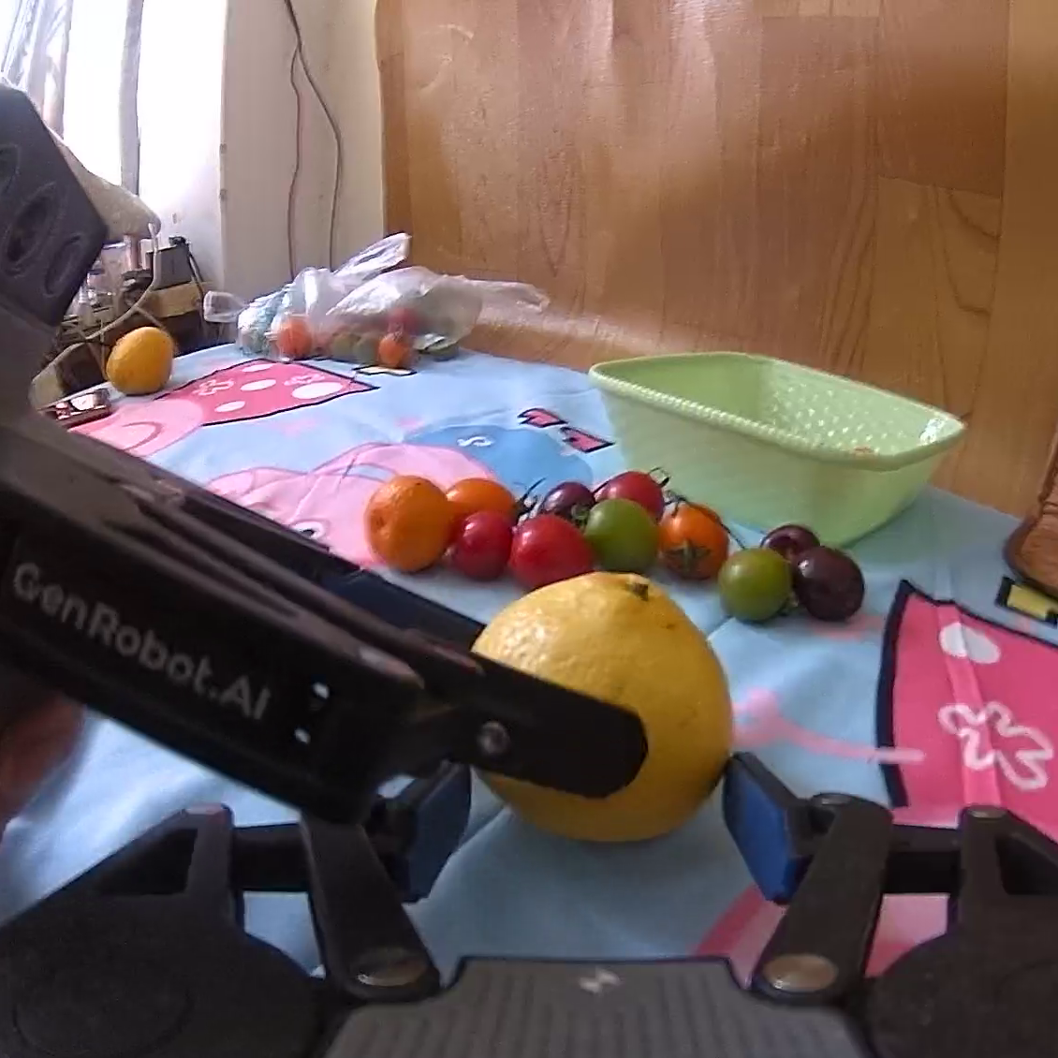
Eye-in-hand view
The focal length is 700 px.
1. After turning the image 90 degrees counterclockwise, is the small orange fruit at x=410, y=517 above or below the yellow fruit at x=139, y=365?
Above
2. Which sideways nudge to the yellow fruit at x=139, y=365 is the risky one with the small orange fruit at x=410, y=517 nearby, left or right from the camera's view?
Right
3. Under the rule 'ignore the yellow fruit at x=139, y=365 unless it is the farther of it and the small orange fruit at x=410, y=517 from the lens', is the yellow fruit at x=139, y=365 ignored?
No
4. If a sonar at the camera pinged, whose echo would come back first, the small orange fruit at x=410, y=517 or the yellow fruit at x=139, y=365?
The small orange fruit
